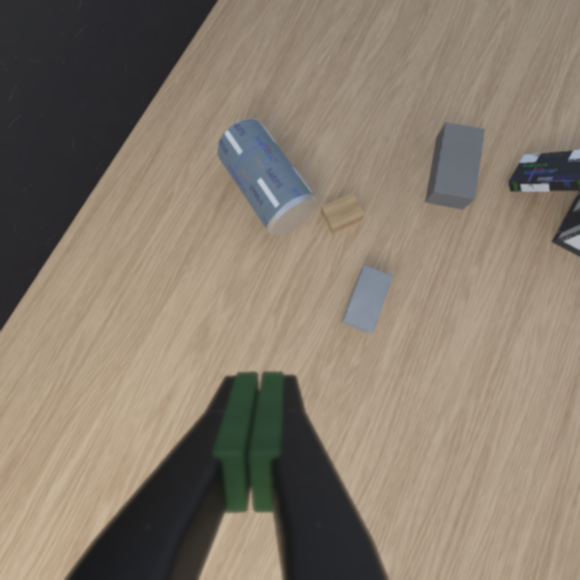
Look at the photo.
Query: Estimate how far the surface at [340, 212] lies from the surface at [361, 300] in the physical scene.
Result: 11.0 centimeters
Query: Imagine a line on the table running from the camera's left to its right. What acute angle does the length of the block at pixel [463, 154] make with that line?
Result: 76 deg
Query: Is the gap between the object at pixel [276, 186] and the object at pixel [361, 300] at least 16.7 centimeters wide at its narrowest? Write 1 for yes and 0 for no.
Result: 0
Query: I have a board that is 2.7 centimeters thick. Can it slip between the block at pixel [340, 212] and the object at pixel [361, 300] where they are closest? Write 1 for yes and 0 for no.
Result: 1
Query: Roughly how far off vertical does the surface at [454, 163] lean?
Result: 90 deg
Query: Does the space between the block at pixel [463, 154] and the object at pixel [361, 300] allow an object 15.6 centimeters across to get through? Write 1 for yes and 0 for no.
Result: 0
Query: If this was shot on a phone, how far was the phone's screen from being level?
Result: 12 deg
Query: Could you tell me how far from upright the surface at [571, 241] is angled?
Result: 0 deg
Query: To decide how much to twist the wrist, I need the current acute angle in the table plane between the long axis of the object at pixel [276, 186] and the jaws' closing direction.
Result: 58 deg
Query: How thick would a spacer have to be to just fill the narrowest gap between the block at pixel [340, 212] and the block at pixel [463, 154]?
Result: 8.1 centimeters
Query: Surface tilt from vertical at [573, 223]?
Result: 0 deg
